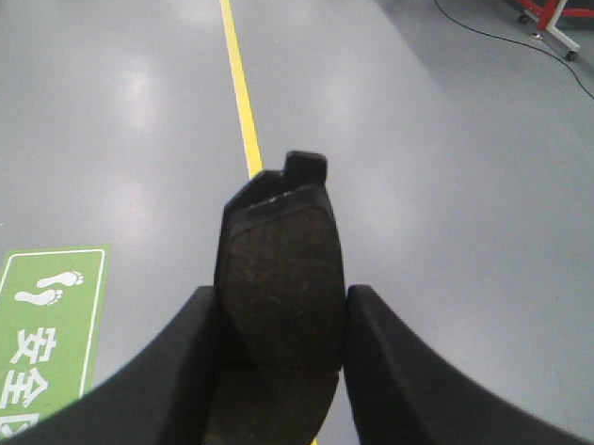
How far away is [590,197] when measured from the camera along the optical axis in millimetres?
1765

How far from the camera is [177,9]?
102.05 inches

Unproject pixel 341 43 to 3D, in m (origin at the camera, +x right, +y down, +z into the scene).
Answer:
(0.242, -0.979, 2.510)

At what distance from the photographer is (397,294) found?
1359 millimetres

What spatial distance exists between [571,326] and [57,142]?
1780 millimetres

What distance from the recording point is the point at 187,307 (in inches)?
4.66

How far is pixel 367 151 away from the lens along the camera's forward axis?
6.004 feet

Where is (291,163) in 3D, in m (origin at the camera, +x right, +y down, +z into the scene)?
(-0.002, -0.017, 0.131)

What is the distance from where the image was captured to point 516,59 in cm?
257.6

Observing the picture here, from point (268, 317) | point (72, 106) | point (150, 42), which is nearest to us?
point (268, 317)

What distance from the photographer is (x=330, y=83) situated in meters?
2.187

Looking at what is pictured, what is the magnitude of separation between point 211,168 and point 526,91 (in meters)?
1.662

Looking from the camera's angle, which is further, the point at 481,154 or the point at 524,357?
the point at 481,154

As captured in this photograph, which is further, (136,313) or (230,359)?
(136,313)

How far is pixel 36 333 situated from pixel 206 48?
1636 millimetres

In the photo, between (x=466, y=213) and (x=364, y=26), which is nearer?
(x=466, y=213)

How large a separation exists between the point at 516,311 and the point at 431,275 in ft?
0.807

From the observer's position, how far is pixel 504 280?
4.715ft

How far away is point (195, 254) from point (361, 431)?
130.8 centimetres

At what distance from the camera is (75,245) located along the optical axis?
1360mm

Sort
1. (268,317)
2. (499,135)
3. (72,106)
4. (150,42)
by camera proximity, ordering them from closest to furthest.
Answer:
(268,317) → (72,106) → (499,135) → (150,42)

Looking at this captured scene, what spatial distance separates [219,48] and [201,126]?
2.286 feet

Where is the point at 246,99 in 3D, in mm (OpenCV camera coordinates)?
(-224, -543, 2014)
